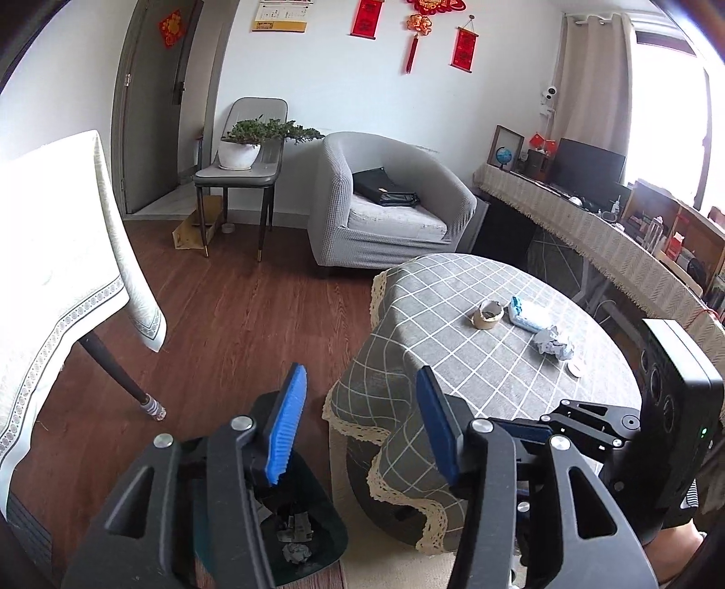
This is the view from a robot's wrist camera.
(1) Check if the blue-and-white wipes pack at <528, 314> is closer to camera than the grey armchair at <385, 204>.
a) No
b) Yes
Solution: b) Yes
(2) Check if the grey checked tablecloth at <453, 345> is closer to camera than the potted plant at <240, 154>.
a) Yes
b) No
Solution: a) Yes
(3) Check if pixel <543, 181> is closer to camera than the crumpled grey paper at <553, 345>.
a) No
b) Yes
Solution: a) No
(4) Check if pixel <369, 95> is closer to camera than the small white disc at <577, 370>.
a) Yes
b) No
Solution: b) No
